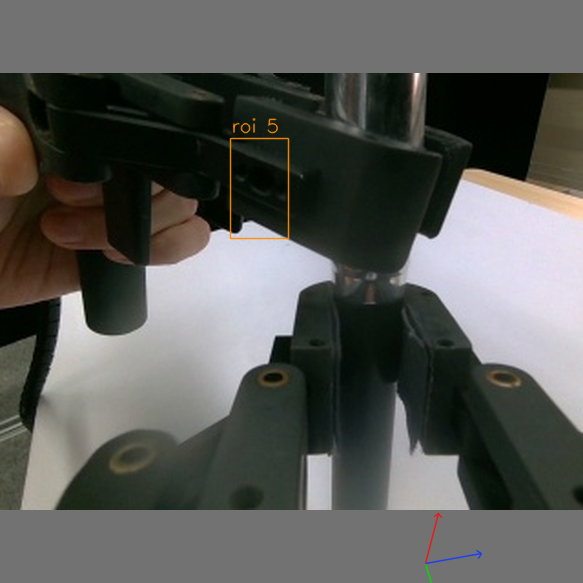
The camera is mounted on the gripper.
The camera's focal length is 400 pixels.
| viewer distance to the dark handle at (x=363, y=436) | 9.6cm |
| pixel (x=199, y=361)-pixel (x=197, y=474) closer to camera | pixel (x=197, y=474) |
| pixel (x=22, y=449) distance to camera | 119.9cm |
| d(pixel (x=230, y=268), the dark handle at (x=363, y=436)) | 33.4cm |
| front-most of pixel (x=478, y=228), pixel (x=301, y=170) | pixel (x=301, y=170) |
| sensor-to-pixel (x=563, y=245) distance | 34.3cm |
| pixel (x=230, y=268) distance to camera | 41.5cm |
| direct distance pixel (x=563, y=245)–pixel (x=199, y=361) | 33.7cm |
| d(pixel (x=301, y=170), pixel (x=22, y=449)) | 144.0cm |
